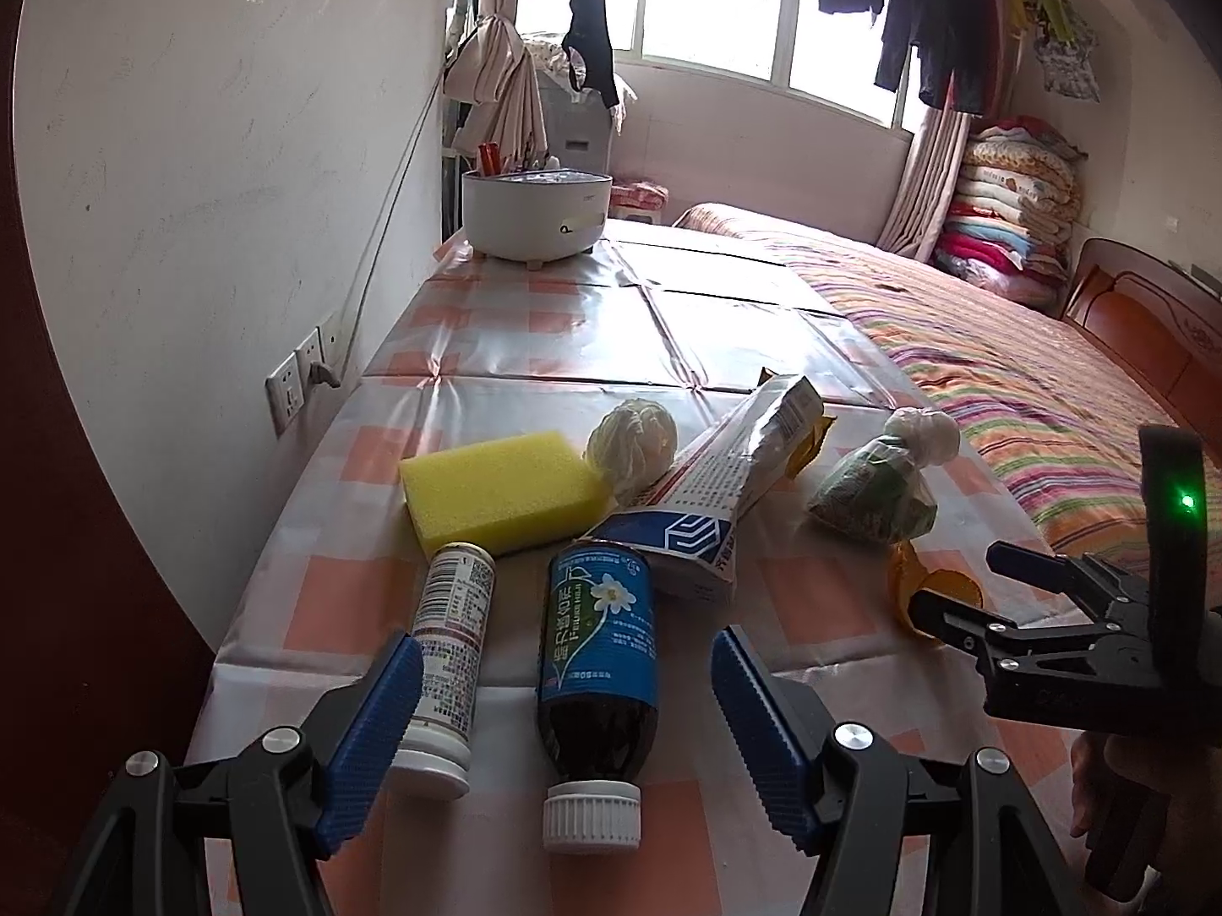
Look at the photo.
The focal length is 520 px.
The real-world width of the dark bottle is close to 0.038 m.
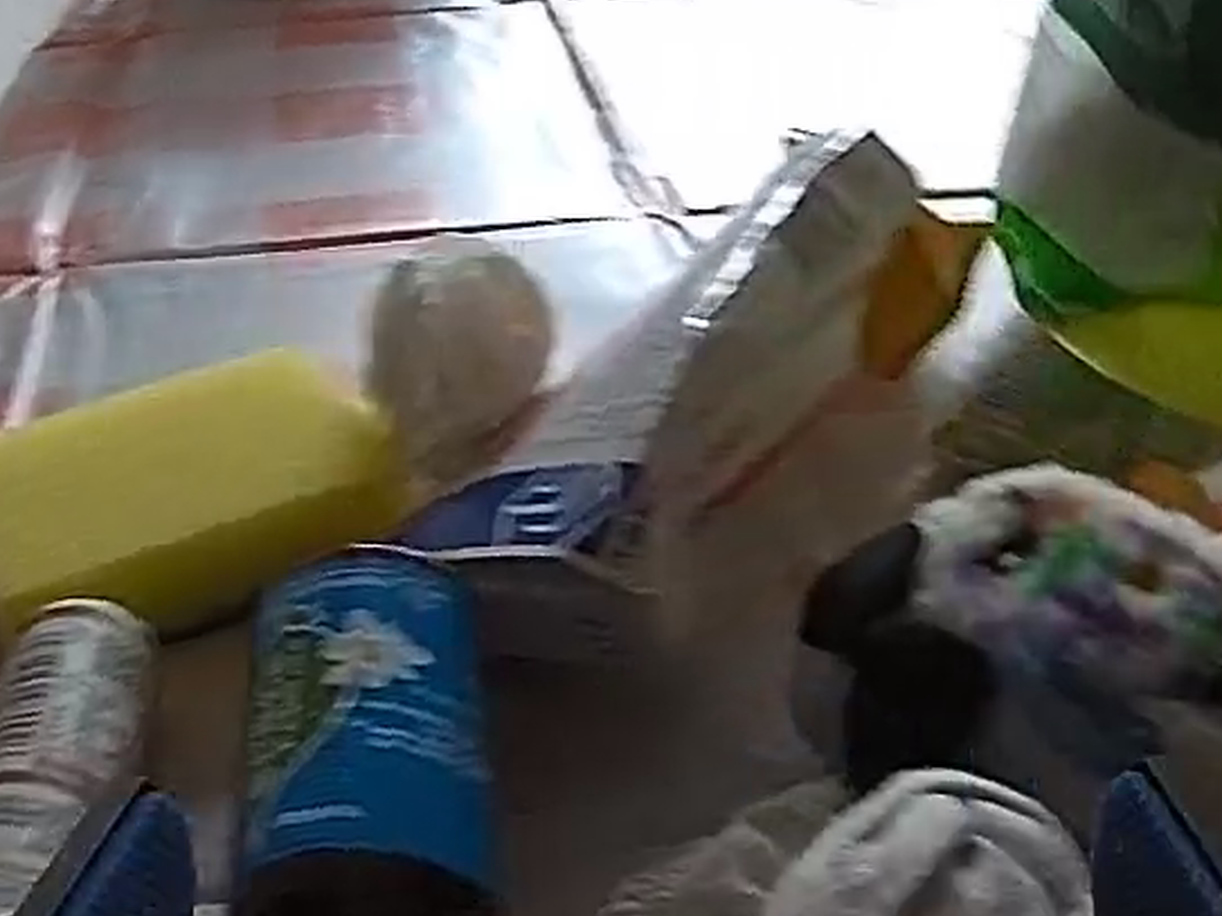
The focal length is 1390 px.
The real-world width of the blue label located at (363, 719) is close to 0.037 m.
